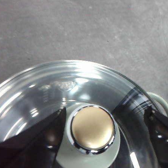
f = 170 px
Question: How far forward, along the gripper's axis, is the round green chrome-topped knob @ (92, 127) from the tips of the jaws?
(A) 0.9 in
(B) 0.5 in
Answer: B

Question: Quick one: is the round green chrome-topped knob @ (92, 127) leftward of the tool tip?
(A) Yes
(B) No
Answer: A

